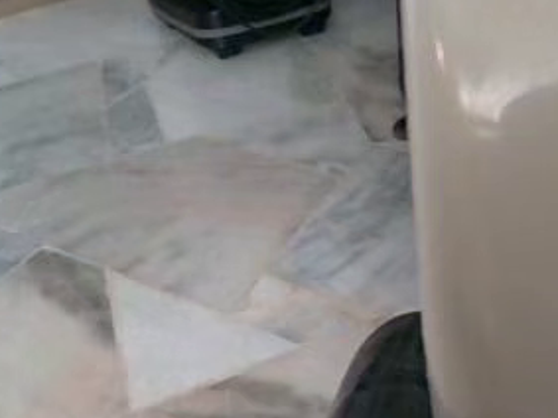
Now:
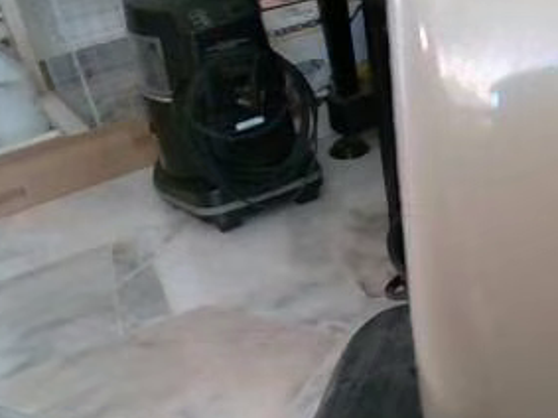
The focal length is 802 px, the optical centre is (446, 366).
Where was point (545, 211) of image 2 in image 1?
moved
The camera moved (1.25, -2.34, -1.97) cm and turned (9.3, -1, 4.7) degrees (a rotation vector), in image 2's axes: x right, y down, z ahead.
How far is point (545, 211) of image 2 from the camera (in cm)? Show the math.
Same point in image 1: it moved, so can't triangulate
Depth by eye ~ 7.8 cm
